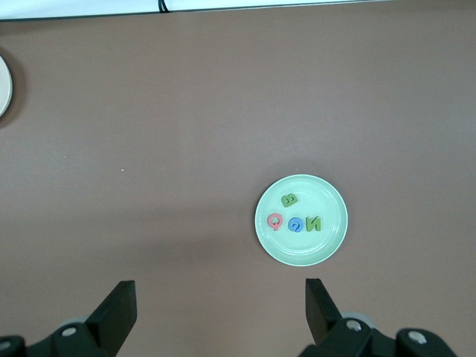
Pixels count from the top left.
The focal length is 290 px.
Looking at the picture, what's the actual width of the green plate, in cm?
It measures about 19.7 centimeters.
